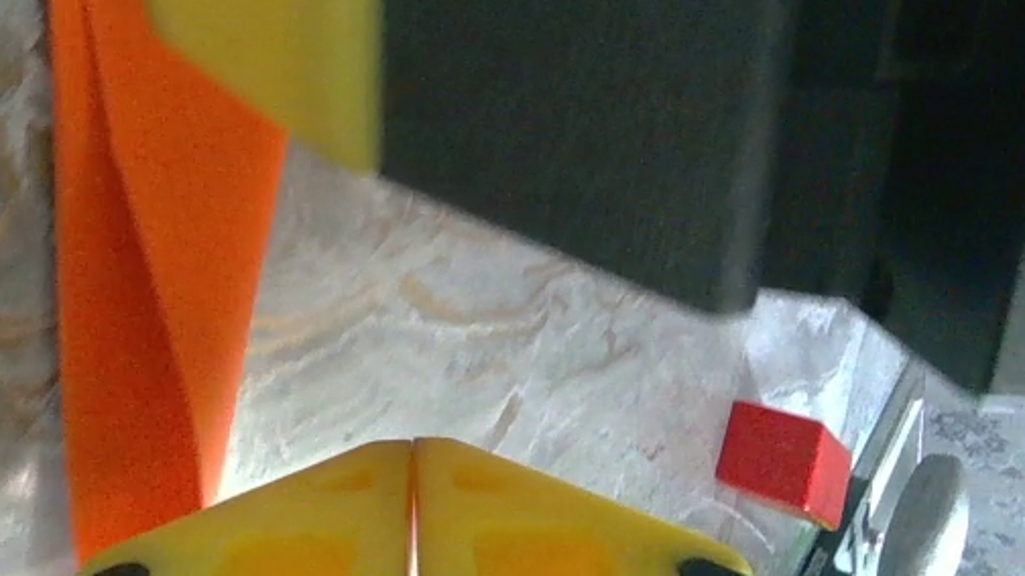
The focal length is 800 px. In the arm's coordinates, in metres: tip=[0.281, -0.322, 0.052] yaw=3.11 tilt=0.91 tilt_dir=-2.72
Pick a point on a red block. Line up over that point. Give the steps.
Red block: at (784, 461)
Spot straight below the gripper: (229, 409)
Offset right in the picture ≈ 0.214 m
Offset up in the picture ≈ -0.077 m
Picture right, in the arm's axes = (cos(yaw), sin(yaw)) = (cos(3.11), sin(3.11)) = (-1.000, 0.032)
Picture up, in the arm's axes = (-sin(yaw), cos(yaw)) = (-0.032, -1.000)
Move = offset right * picture right + offset up * picture up = 0.214 * (-1.000, 0.032) + (-0.077) * (-0.032, -1.000) = (-0.212, 0.084) m
Goal = tip + move = (0.281, -0.322) + (-0.212, 0.084) = (0.069, -0.238) m
Length of the move = sqrt((-0.212)^2 + 0.084^2) = 0.228 m
Lined up already (within 0.02 m)? 0.228 >= 0.02, so no
